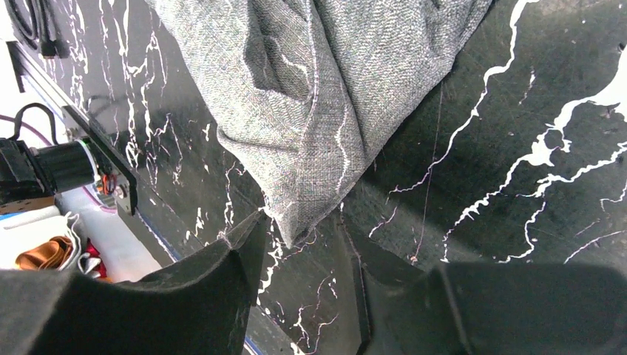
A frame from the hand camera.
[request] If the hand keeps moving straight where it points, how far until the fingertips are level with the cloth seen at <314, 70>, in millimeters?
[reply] 43 mm
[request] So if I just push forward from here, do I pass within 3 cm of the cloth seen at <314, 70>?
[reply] no
